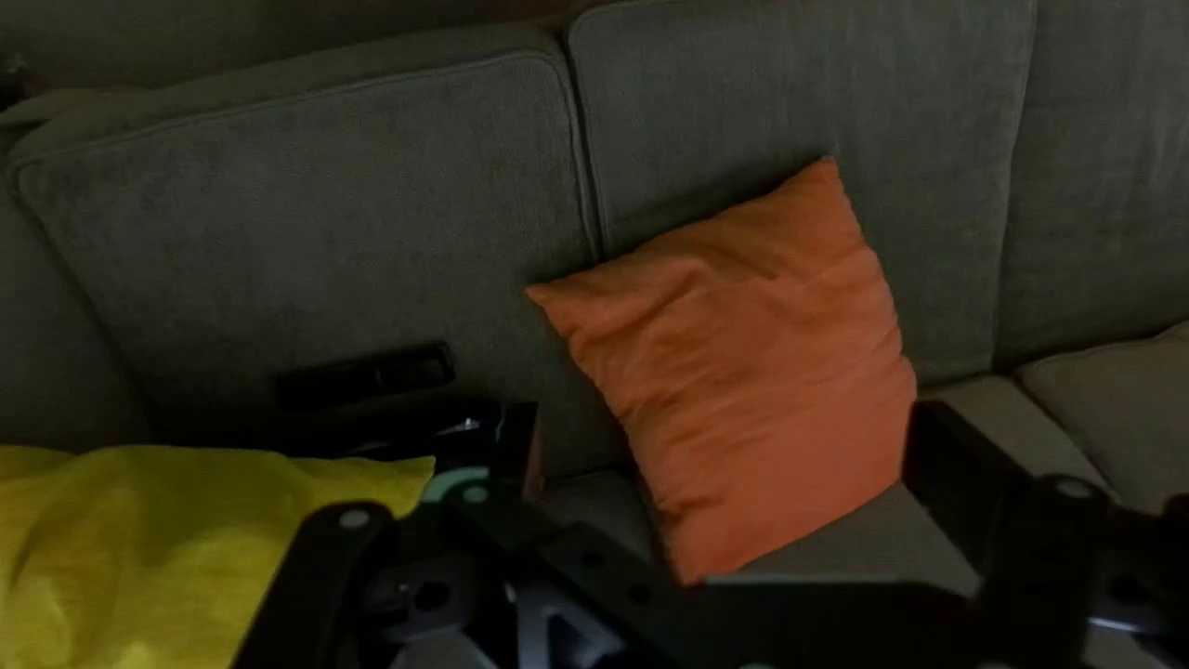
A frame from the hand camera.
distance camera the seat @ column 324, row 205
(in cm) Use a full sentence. Looking through the camera, the seat @ column 324, row 205 is about 71.2 cm away.
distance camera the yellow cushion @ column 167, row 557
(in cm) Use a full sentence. Looking through the camera, the yellow cushion @ column 167, row 557 is about 55.3 cm away.
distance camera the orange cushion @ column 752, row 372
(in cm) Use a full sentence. Looking through the camera, the orange cushion @ column 752, row 372 is about 78.5 cm away.
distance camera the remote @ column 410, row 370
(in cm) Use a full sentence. Looking through the camera, the remote @ column 410, row 370 is about 80.6 cm away.
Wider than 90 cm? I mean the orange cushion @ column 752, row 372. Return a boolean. False
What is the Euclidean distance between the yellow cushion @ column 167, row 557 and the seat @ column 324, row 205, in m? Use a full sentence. The distance separating the yellow cushion @ column 167, row 557 and the seat @ column 324, row 205 is roughly 0.360 m.
